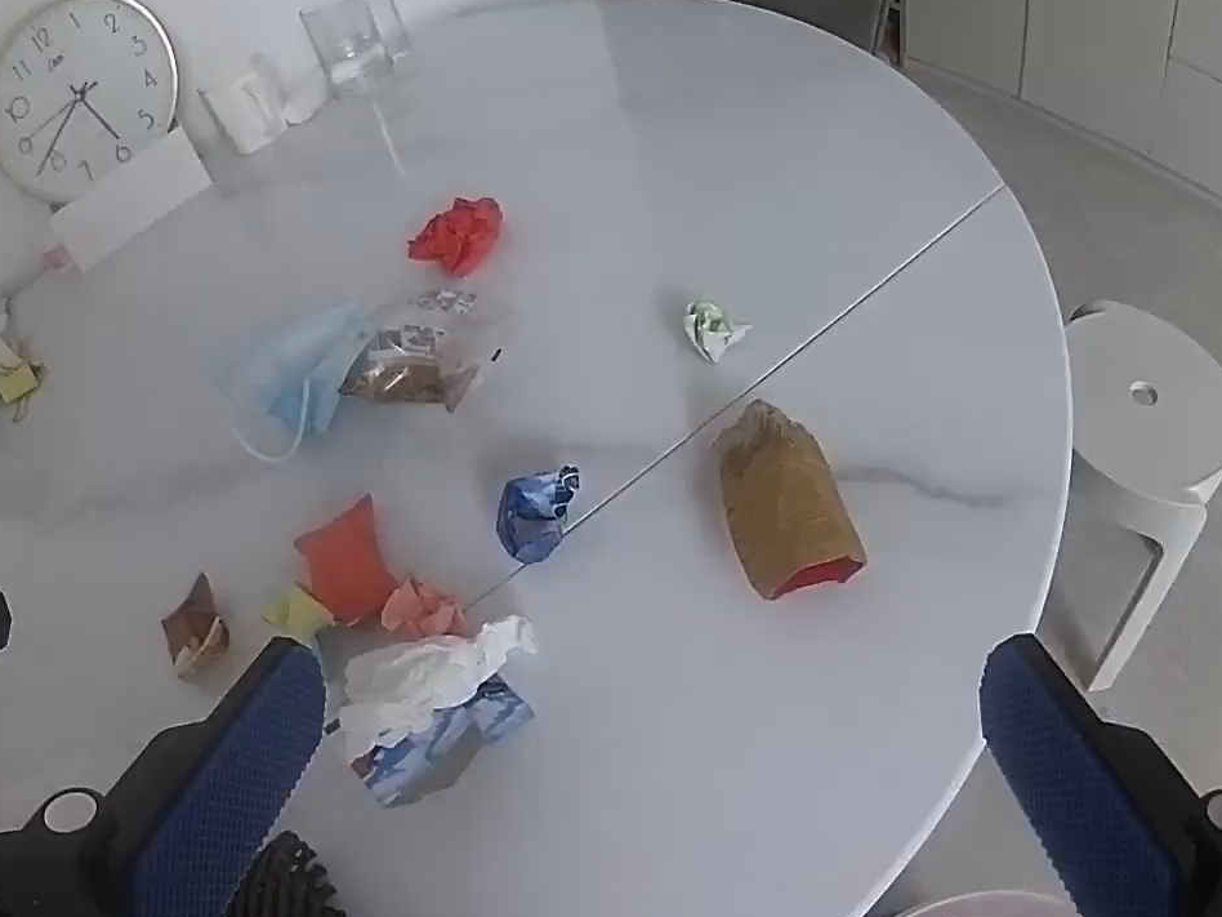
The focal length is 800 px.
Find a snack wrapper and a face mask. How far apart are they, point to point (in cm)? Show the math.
Snack wrapper: at (784, 511), depth ≈ 36.6 cm
Face mask: at (290, 372), depth ≈ 51.6 cm
Difference in the image plane ≈ 32.3 cm
Depth difference = 51.6 - 36.6 = 15.0 cm
Total distance = √(difference in the image plane² + depth difference²) = √(32.3² + 15.0²) = 35.6 cm
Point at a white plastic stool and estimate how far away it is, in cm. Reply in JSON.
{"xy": [1164, 418], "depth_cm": 76.7}
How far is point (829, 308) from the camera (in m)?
0.50
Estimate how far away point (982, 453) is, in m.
0.41
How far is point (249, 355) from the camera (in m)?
0.54
